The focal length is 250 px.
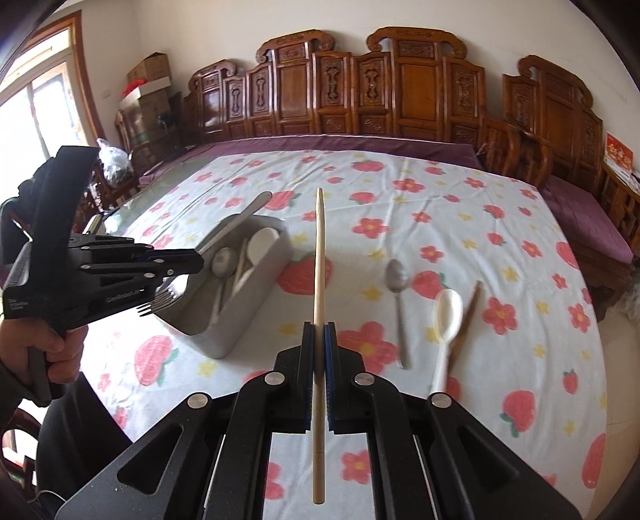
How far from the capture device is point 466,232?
36.2 centimetres

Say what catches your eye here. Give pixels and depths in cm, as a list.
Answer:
- white spoon (448, 315): 26.0 cm
- metal spoon (396, 280): 30.7 cm
- tray (240, 309): 27.0 cm
- brown chopstick (467, 315): 25.7 cm
- pale chopstick (318, 257): 15.8 cm

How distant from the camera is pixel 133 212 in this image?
0.64m

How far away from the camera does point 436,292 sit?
0.29m

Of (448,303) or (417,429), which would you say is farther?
(448,303)

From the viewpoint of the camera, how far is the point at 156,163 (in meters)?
1.44

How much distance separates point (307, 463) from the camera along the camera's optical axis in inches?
6.85

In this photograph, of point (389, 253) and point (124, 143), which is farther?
point (124, 143)

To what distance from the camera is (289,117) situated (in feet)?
4.14

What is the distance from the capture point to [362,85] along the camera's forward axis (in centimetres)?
100.8

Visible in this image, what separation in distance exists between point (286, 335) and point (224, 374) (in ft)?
0.28

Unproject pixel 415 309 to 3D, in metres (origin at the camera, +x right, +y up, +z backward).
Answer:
(0.117, -0.047, -0.278)

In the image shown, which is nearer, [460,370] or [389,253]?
[460,370]

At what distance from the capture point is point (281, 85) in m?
1.17

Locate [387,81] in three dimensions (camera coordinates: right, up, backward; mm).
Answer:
(352, 957, -945)

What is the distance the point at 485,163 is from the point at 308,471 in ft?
3.75

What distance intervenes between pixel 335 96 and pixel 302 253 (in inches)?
46.17

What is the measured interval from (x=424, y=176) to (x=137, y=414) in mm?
693
